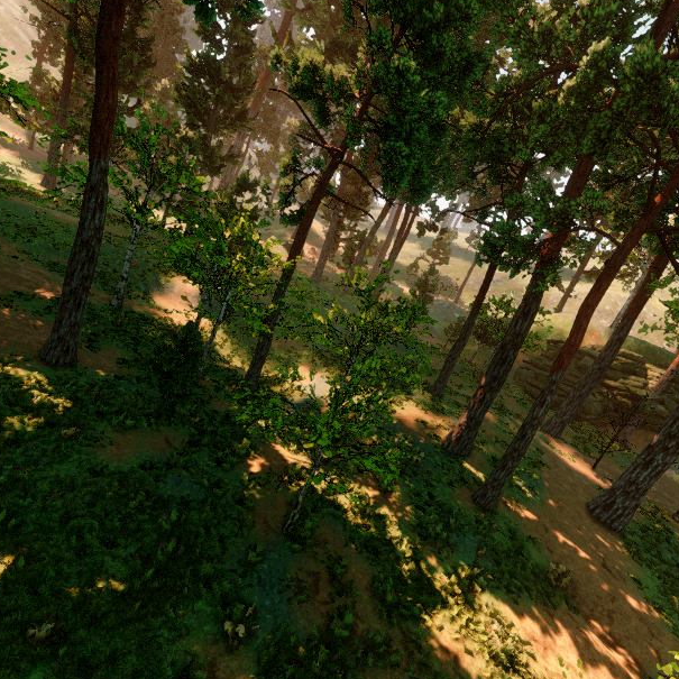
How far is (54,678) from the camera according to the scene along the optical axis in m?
5.59

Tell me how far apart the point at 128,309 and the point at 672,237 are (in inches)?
1171

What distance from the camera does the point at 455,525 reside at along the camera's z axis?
1219cm

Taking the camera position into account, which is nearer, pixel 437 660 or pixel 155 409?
pixel 437 660

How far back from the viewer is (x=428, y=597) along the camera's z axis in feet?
31.0

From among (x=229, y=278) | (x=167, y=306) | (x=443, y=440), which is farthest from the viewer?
(x=167, y=306)

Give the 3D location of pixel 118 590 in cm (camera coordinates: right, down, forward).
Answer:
(-444, 505, 718)

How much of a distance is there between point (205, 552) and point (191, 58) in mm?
37110

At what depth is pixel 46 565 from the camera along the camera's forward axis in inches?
279

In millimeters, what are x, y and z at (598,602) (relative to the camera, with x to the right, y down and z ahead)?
(8623, 8732, 11741)

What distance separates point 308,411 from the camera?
1732 centimetres

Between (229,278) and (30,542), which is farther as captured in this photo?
(229,278)

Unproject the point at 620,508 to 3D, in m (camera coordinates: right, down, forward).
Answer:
(12.17, 7.35, 15.37)

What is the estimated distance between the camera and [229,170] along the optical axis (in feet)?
153

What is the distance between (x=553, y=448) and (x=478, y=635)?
52.0ft

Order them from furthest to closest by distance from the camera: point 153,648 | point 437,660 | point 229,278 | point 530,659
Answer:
1. point 229,278
2. point 530,659
3. point 437,660
4. point 153,648

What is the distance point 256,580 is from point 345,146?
621 inches

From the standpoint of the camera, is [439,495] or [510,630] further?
[439,495]

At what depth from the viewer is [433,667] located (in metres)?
7.90

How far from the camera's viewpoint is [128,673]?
5992 millimetres

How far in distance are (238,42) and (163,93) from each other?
21244 mm

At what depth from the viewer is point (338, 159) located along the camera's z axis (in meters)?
15.1

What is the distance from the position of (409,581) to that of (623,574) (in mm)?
9475
